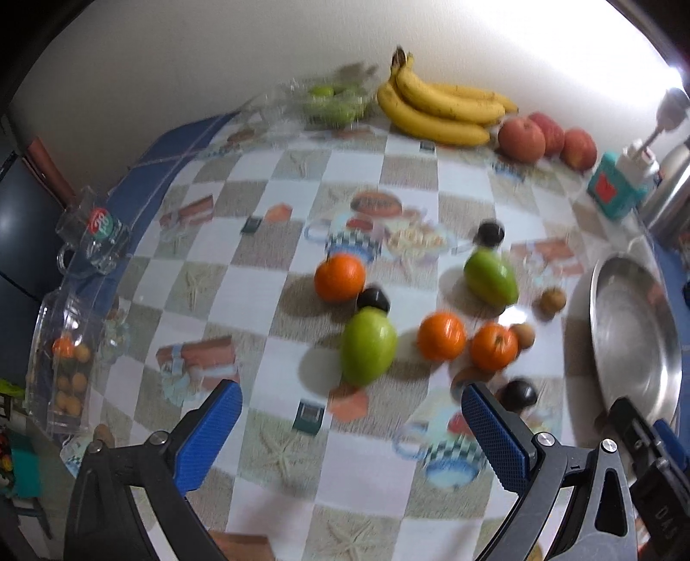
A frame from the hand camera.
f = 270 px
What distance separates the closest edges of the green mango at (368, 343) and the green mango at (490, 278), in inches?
3
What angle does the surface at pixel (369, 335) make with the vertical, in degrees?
85
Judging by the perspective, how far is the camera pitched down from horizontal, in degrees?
61
